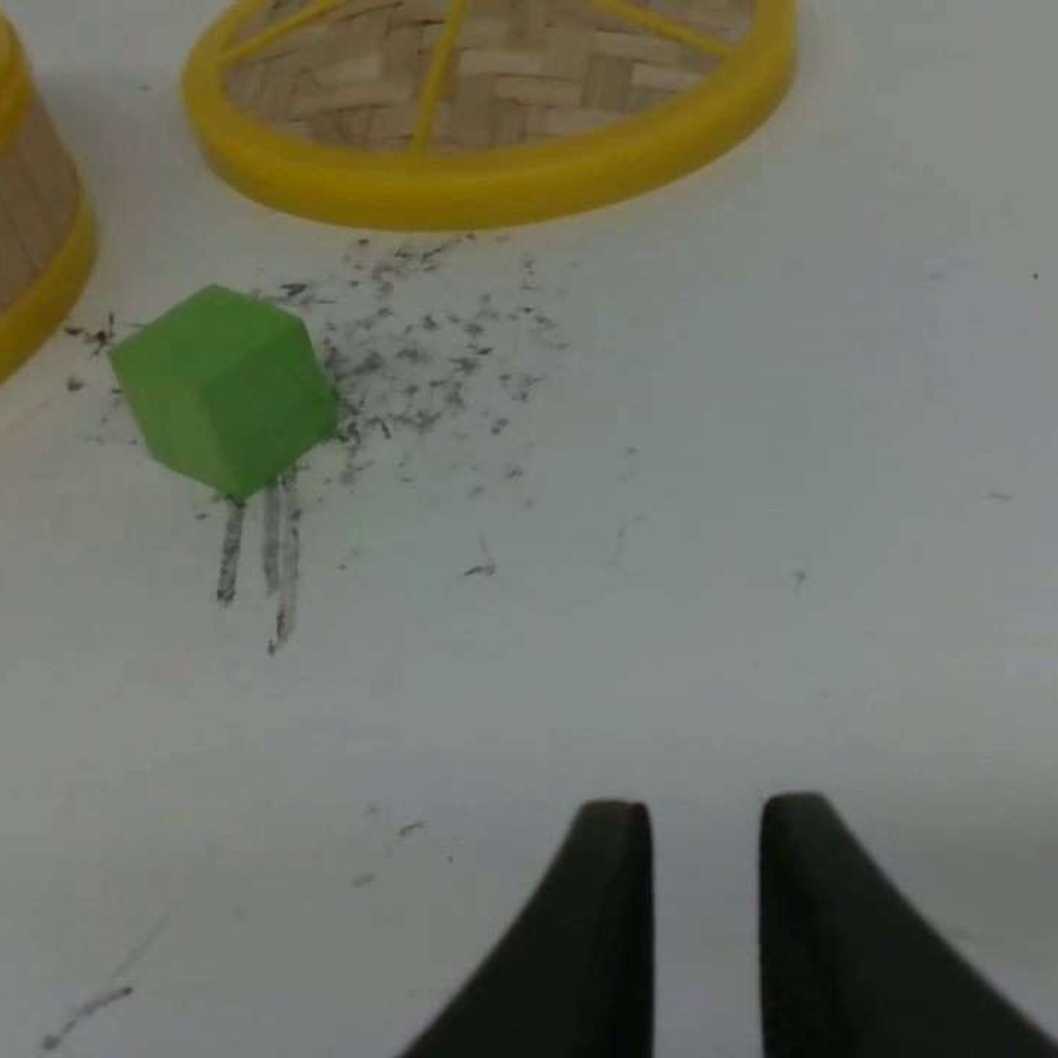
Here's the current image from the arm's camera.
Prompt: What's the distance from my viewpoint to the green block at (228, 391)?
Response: Approx. 31.1 cm

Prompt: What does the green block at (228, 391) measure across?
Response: Approx. 5.0 cm

